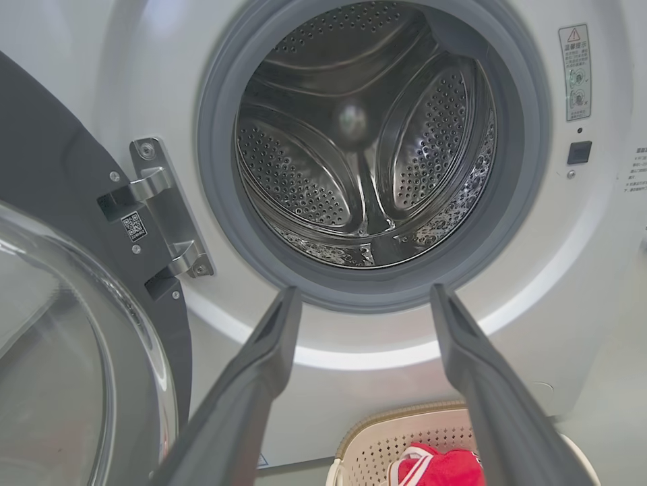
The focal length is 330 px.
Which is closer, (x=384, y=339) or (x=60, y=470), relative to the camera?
(x=60, y=470)

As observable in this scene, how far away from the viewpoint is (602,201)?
0.29m

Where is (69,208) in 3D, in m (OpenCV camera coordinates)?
(-0.148, -0.020, 0.206)

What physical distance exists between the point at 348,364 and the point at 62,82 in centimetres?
36.7

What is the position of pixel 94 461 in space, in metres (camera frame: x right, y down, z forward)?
(-0.137, 0.131, 0.208)

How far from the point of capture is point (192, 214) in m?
0.31

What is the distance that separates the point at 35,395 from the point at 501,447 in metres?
0.22

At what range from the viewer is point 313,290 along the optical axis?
35.6 cm

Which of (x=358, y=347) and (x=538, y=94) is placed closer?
(x=538, y=94)

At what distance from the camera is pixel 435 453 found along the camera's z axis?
40.4 centimetres

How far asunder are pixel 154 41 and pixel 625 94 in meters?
0.37

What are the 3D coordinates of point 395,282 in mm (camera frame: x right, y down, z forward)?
(84, 46, 373)

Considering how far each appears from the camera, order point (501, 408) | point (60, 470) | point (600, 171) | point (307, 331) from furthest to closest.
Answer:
point (307, 331), point (600, 171), point (60, 470), point (501, 408)

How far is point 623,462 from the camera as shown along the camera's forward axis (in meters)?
0.42

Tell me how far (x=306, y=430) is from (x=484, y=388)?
1.481 ft

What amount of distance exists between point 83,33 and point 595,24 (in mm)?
369

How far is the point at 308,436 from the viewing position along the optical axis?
1.508 feet

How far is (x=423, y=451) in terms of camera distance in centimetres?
40.7

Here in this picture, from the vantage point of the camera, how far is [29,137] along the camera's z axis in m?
0.18

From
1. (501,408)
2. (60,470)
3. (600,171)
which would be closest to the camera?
(501,408)

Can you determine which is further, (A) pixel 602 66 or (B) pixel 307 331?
(B) pixel 307 331

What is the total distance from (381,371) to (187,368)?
0.704 feet

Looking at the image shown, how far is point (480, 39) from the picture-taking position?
0.812ft
